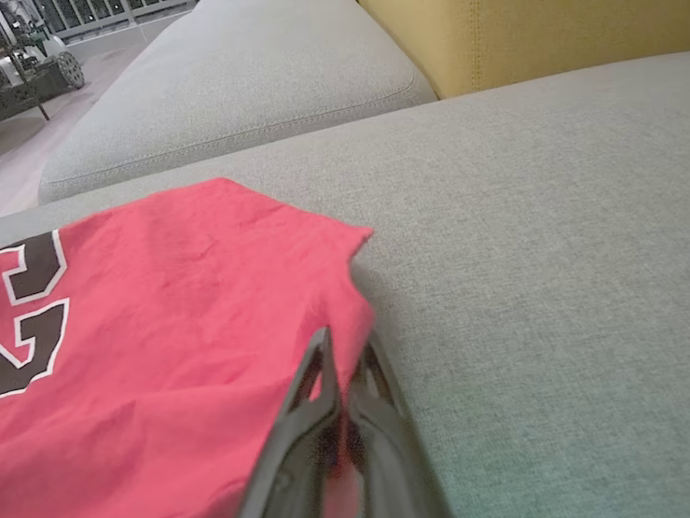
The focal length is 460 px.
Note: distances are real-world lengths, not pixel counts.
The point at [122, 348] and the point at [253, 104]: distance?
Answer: ~48.4 cm
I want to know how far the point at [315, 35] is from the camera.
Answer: ~77.9 cm
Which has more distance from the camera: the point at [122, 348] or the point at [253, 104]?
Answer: the point at [253, 104]
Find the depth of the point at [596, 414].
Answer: ~15.3 cm
